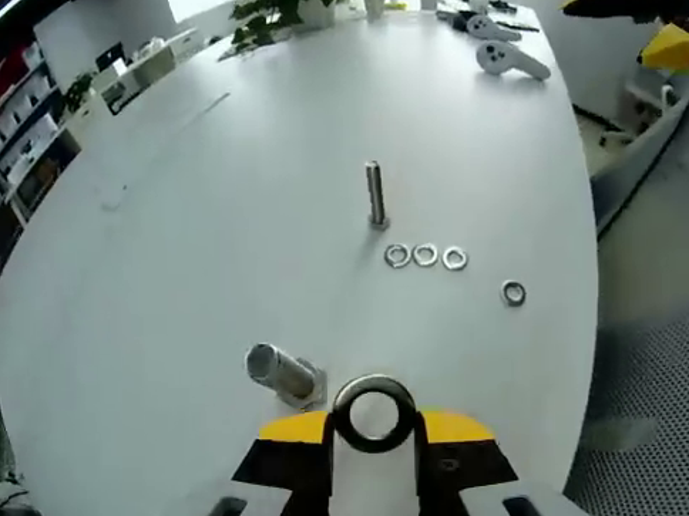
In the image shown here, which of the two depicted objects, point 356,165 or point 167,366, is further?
point 356,165

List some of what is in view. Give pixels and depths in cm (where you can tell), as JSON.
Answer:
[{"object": "thin stud", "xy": [375, 196], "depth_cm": 21.1}, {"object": "thick threaded stud", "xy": [282, 371], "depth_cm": 12.7}, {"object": "white table", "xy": [180, 246], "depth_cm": 27.0}, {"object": "dark ring", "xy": [513, 293]}, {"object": "steel washer", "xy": [373, 385], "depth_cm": 12.6}]

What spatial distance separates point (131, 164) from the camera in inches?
16.45

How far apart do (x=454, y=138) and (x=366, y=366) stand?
0.25 meters

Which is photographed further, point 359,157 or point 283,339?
point 359,157

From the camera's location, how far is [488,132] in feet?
0.96

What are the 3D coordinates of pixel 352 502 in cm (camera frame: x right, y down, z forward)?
(0.1, 14.3, 13.4)

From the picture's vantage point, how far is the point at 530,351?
0.16m

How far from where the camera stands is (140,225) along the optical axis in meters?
0.31

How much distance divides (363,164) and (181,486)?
322 mm

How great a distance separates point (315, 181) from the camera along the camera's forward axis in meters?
0.28

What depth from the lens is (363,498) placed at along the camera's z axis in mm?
135

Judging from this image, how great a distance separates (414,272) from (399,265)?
0.01 meters

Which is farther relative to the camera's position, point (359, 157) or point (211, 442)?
point (359, 157)

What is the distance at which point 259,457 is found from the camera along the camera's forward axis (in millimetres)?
68

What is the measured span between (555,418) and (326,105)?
41.8 cm

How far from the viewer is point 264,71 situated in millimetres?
517

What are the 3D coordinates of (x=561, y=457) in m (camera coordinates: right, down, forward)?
(0.134, 0.123, 0.120)
